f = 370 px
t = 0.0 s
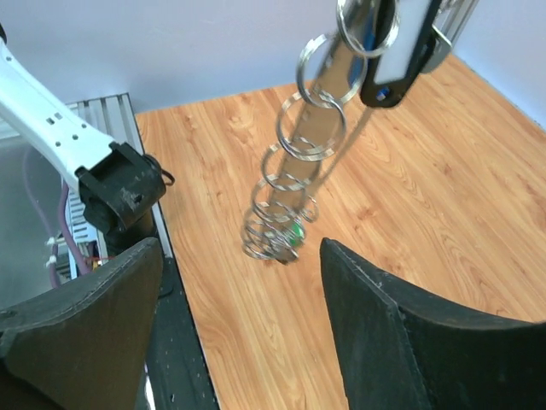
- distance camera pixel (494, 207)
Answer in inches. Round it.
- About 23 inches
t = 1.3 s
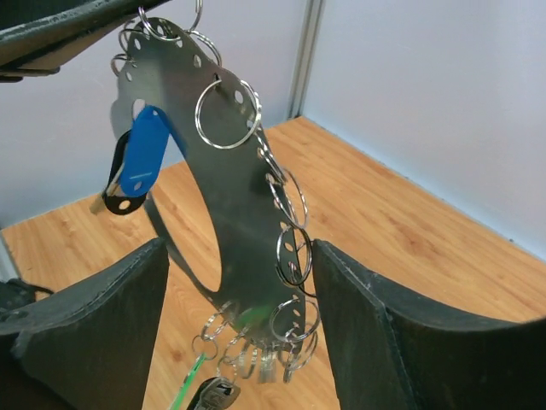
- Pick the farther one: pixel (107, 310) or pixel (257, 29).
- Pixel (257, 29)
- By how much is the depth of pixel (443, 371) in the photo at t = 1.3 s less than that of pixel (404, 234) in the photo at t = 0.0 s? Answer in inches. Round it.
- 19 inches
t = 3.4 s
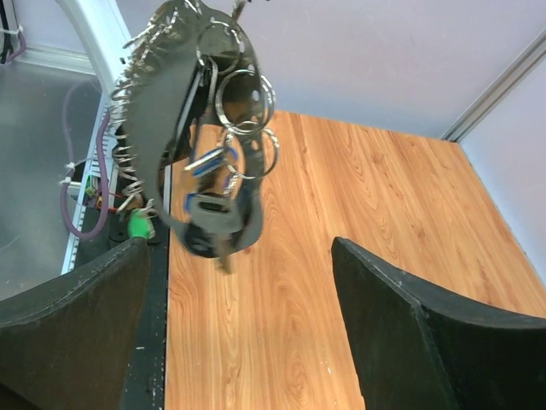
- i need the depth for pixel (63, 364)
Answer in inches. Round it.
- About 3 inches
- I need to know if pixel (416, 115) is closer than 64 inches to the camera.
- Yes
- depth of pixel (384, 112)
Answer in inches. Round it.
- About 35 inches
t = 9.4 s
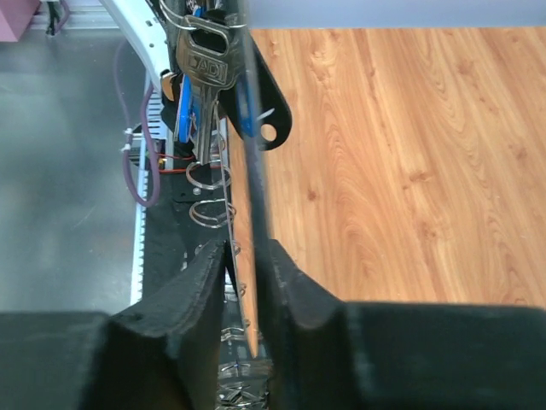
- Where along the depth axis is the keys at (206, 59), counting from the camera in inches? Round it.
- About 5 inches
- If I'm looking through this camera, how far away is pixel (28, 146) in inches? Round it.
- About 20 inches
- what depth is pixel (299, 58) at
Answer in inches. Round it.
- About 25 inches
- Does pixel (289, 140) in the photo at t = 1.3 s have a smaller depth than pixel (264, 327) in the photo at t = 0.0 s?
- No
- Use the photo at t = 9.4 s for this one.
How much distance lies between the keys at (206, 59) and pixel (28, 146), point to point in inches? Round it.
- About 21 inches
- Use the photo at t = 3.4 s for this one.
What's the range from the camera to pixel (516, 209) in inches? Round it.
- About 32 inches
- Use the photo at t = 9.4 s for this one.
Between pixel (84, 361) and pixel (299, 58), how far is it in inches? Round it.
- About 27 inches
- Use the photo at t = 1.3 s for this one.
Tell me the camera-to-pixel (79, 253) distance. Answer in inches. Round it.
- About 21 inches
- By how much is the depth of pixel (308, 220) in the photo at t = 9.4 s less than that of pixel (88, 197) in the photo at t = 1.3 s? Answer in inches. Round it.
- 5 inches
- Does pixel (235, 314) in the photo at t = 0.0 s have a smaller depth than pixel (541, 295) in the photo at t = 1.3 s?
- Yes
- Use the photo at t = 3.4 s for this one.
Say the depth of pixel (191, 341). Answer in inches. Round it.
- About 17 inches
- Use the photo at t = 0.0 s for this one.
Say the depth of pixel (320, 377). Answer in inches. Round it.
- About 16 inches
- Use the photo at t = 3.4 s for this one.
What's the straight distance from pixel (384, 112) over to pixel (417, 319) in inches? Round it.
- About 35 inches
